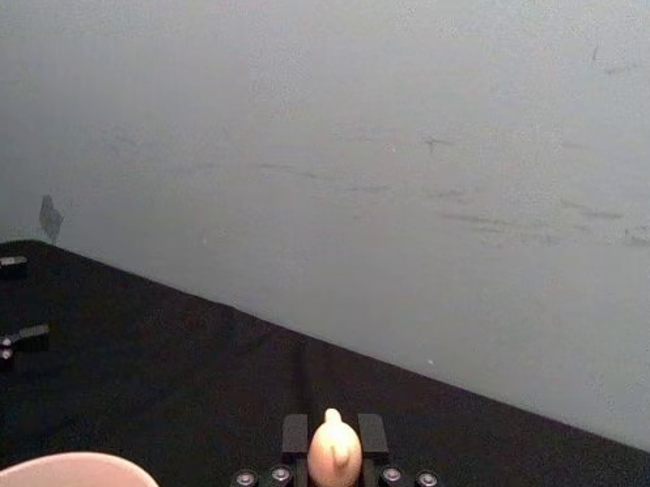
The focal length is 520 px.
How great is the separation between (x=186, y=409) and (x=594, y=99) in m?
0.394

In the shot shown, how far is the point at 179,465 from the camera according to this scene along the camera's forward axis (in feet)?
1.242

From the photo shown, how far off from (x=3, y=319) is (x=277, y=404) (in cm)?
36.6

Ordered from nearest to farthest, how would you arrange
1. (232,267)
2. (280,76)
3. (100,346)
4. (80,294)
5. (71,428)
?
(71,428)
(280,76)
(100,346)
(232,267)
(80,294)

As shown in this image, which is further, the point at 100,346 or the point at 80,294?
the point at 80,294

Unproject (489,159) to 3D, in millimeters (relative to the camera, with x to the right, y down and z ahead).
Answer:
(126, -64, 403)

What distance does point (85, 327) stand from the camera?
0.564m

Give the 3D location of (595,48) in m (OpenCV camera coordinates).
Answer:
(0.176, -0.126, 0.344)

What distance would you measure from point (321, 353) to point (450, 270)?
6.17 inches

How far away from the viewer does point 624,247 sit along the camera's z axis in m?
0.370

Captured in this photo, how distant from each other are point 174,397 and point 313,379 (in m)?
0.127

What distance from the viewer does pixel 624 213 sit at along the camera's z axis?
1.193ft

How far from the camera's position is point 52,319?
58.1 centimetres

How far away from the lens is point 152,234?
654 mm

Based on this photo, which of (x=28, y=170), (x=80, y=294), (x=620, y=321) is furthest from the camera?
(x=28, y=170)

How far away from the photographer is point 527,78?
0.371 m

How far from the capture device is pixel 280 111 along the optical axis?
492 mm

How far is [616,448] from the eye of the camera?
39.3cm

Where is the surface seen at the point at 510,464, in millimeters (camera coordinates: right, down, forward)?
(139, 166, 380)

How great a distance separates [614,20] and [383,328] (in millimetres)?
309

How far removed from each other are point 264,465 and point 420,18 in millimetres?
358

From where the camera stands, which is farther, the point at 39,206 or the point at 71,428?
the point at 39,206

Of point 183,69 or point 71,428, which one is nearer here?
point 71,428
